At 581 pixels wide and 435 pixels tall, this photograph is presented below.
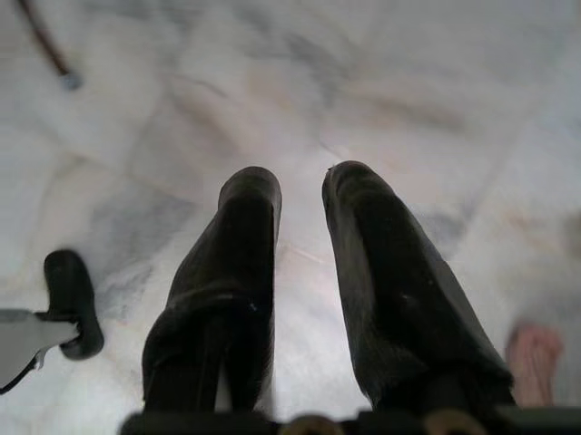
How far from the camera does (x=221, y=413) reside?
6.4 centimetres

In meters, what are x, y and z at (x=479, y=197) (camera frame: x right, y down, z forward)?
(0.351, -0.033, 0.676)

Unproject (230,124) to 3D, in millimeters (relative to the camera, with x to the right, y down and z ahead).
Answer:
(-112, -166, 671)

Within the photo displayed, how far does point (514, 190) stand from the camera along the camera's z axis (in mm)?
676

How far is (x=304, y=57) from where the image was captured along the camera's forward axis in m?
0.67

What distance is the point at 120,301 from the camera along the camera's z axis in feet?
2.20

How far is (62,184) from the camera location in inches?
26.27

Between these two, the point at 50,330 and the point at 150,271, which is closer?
the point at 50,330

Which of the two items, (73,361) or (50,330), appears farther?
(73,361)

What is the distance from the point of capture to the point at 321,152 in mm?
673

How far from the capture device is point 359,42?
0.67 m

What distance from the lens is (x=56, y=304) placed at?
0.63m

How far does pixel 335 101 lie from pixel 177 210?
0.35 metres

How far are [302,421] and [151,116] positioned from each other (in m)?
0.69

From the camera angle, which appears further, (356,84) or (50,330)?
(356,84)

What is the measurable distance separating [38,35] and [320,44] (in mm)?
472

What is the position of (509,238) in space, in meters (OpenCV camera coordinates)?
(0.409, 0.045, 0.678)

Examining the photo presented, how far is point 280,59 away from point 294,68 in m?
0.03

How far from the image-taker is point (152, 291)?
26.43 inches

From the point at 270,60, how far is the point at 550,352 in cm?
75.8

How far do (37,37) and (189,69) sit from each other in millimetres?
239
